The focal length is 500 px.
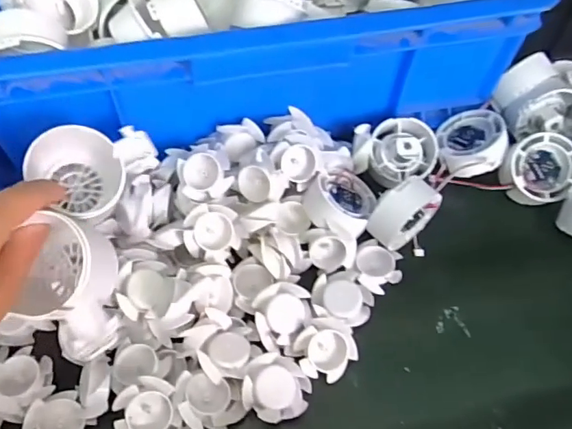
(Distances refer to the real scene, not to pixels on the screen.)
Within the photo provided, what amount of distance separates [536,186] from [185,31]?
28.8 centimetres

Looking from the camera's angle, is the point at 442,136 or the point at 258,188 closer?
the point at 258,188

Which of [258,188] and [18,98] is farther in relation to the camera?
[258,188]

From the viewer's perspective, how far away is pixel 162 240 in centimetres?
35.4

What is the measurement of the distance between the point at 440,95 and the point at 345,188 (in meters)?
0.121

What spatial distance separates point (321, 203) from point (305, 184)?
0.025 m

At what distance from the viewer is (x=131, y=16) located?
33.5cm

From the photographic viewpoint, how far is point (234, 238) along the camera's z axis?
1.157 feet

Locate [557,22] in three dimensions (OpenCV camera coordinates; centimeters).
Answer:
(23.2, -16.3, 45.3)

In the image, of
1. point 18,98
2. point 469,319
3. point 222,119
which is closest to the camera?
point 18,98

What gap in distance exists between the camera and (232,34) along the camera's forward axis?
1.101 feet

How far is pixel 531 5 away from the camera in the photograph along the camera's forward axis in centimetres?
36.3

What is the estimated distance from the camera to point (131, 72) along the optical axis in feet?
1.094

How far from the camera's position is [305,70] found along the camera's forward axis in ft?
1.207

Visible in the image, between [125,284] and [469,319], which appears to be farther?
[469,319]

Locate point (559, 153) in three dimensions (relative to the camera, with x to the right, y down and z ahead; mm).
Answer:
(211, -45, 401)

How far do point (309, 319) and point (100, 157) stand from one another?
186 mm

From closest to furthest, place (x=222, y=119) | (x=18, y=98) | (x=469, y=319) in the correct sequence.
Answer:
(x=18, y=98) → (x=469, y=319) → (x=222, y=119)

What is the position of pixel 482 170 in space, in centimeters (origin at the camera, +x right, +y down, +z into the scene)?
(15.5, -3.3, 40.7)

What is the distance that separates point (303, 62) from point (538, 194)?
0.210 meters

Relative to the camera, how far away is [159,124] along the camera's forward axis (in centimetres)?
37.6

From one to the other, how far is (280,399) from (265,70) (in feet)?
0.729

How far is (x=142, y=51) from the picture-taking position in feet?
1.088
